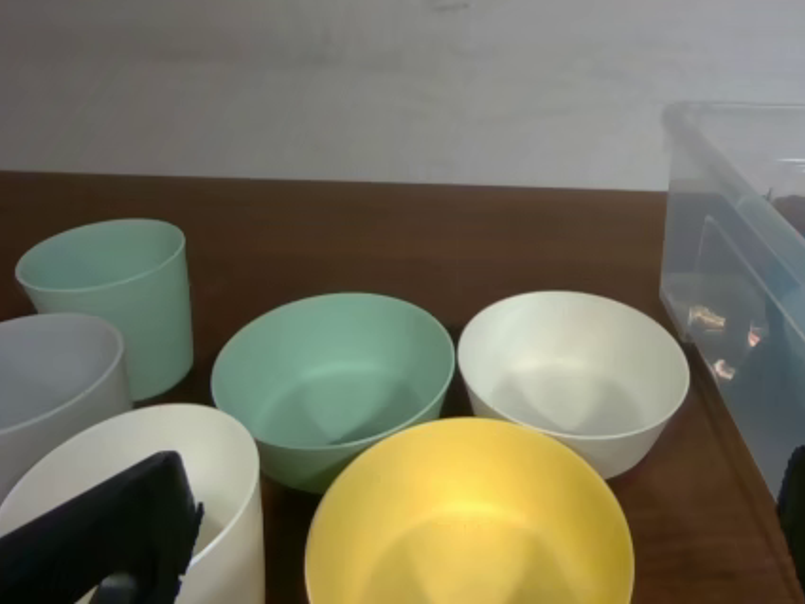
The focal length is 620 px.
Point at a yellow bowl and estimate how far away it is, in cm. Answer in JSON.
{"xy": [468, 517], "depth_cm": 28.3}
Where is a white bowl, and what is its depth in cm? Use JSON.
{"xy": [574, 368], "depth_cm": 37.9}
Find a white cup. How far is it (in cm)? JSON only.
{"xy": [19, 385], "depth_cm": 27.5}
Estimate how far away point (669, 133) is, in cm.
40.5
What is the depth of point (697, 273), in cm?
38.4
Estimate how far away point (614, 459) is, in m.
0.29
